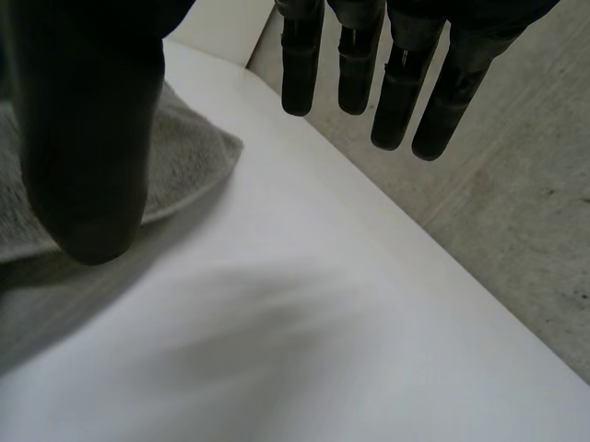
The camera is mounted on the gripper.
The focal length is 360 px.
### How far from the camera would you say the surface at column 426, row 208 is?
22.9 in.

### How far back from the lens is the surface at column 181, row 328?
8.2 in.

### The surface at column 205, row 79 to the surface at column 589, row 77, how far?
21.3 in.

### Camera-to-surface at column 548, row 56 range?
18.5 in.

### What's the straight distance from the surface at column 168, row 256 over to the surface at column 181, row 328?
2.3 in.

